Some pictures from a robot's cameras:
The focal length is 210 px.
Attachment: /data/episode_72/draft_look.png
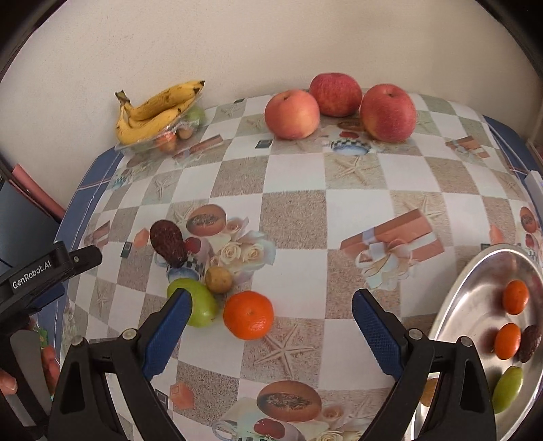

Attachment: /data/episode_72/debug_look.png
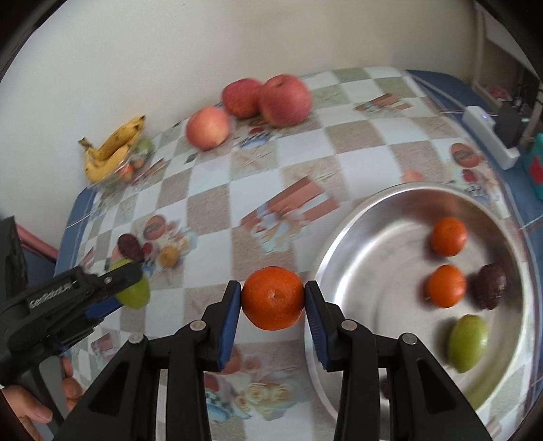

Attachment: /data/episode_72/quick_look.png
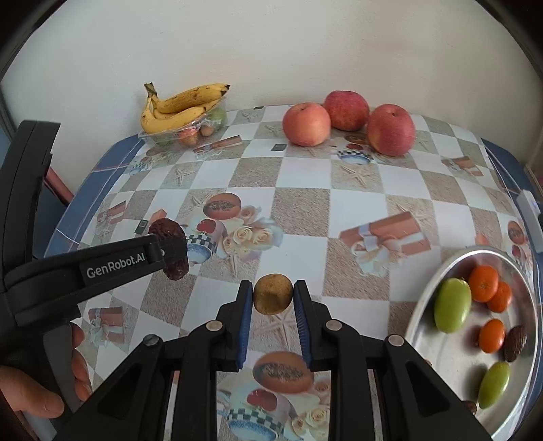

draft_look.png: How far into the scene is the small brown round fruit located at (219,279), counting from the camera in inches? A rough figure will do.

About 7 inches

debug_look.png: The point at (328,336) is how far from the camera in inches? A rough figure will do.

About 3 inches

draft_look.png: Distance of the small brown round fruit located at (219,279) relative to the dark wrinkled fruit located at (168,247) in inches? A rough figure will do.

About 3 inches

